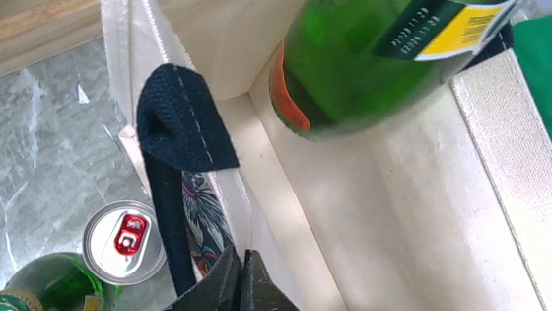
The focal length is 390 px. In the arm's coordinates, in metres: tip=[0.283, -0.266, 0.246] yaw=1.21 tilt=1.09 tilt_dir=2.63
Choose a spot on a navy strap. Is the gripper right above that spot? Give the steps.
Navy strap: at (183, 135)
Going straight down, the gripper lands at: (189, 274)
Error right in the image ≈ -0.027 m
Error up in the image ≈ 0.037 m
Image right, in the arm's axes = (cos(yaw), sin(yaw)) = (cos(1.21), sin(1.21)) = (0.353, 0.936)
Image up, in the arm's axes = (-sin(yaw), cos(yaw)) = (-0.936, 0.353)
Move = error right * image right + error up * image up = -0.027 * (0.353, 0.936) + 0.037 * (-0.936, 0.353) = (-0.044, -0.012) m
Target = tip + move = (0.283, -0.266) + (-0.044, -0.012) = (0.239, -0.278) m
Length of the move = sqrt((-0.044)^2 + (-0.012)^2) = 0.046 m
Lined up (within 0.02 m)? 0.046 >= 0.02, so no
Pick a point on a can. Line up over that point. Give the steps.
Can: at (121, 243)
Going straight down, the gripper lands at: (189, 274)
Error right in the image ≈ -0.053 m
Error up in the image ≈ 0.013 m
Image right, in the arm's axes = (cos(yaw), sin(yaw)) = (cos(1.21), sin(1.21)) = (0.353, 0.936)
Image up, in the arm's axes = (-sin(yaw), cos(yaw)) = (-0.936, 0.353)
Move = error right * image right + error up * image up = -0.053 * (0.353, 0.936) + 0.013 * (-0.936, 0.353) = (-0.031, -0.045) m
Target = tip + move = (0.283, -0.266) + (-0.031, -0.045) = (0.252, -0.311) m
Length of the move = sqrt((-0.031)^2 + (-0.045)^2) = 0.055 m
Lined up already (within 0.02 m)? 0.055 >= 0.02, so no
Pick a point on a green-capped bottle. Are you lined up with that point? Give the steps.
Green-capped bottle: at (376, 40)
Going straight down, the gripper lands at: (189, 274)
Error right in the image ≈ 0.039 m
Error up in the image ≈ 0.076 m
Image right, in the arm's axes = (cos(yaw), sin(yaw)) = (cos(1.21), sin(1.21)) = (0.353, 0.936)
Image up, in the arm's axes = (-sin(yaw), cos(yaw)) = (-0.936, 0.353)
Move = error right * image right + error up * image up = 0.039 * (0.353, 0.936) + 0.076 * (-0.936, 0.353) = (-0.057, 0.063) m
Target = tip + move = (0.283, -0.266) + (-0.057, 0.063) = (0.226, -0.203) m
Length of the move = sqrt((-0.057)^2 + 0.063^2) = 0.085 m
Lined up (within 0.02 m)? 0.085 >= 0.02, so no
